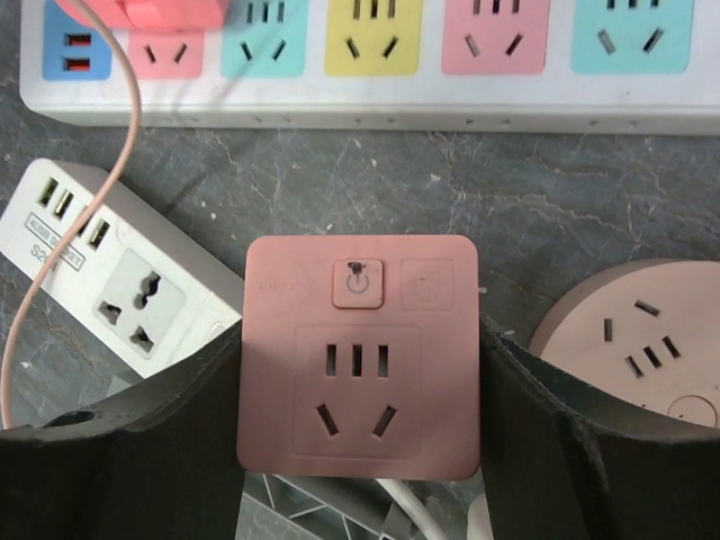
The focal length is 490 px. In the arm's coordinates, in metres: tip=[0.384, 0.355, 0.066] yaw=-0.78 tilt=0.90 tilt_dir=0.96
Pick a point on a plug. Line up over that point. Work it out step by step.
Plug: pixel (359, 379)
Spot straight below the gripper: (363, 326)
Error right in the picture ≈ 0.007 m
Error up in the picture ≈ -0.009 m
Picture right, in the arm's axes = (cos(yaw), sin(yaw)) = (cos(-0.78), sin(-0.78)) = (0.711, -0.703)
Picture up, in the arm's axes = (-sin(yaw), cos(yaw)) = (0.703, 0.711)
Move = error right × picture right + error up × picture up = 0.007 × (0.711, -0.703) + (-0.009) × (0.703, 0.711) = (-0.001, -0.011) m
New position = tip + move = (0.384, 0.355) + (-0.001, -0.011) = (0.383, 0.344) m
Length of the move = √((-0.001)² + (-0.011)²) = 0.011 m
Lined up before the move (within 0.02 m)? 0.011 < 0.02, so yes
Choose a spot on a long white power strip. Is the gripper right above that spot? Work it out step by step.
Long white power strip: pixel (664, 66)
Spot straight below the gripper: (363, 326)
Error right in the picture ≈ 0.090 m
Error up in the picture ≈ 0.081 m
Picture right, in the arm's axes = (cos(yaw), sin(yaw)) = (cos(-0.78), sin(-0.78)) = (0.711, -0.703)
Picture up, in the arm's axes = (-sin(yaw), cos(yaw)) = (0.703, 0.711)
Move = error right × picture right + error up × picture up = 0.090 × (0.711, -0.703) + 0.081 × (0.703, 0.711) = (0.121, -0.006) m
New position = tip + move = (0.384, 0.355) + (0.121, -0.006) = (0.505, 0.349) m
Length of the move = √(0.121² + (-0.006)²) = 0.121 m
Lined up (within 0.02 m)? 0.121 ≥ 0.02, so no
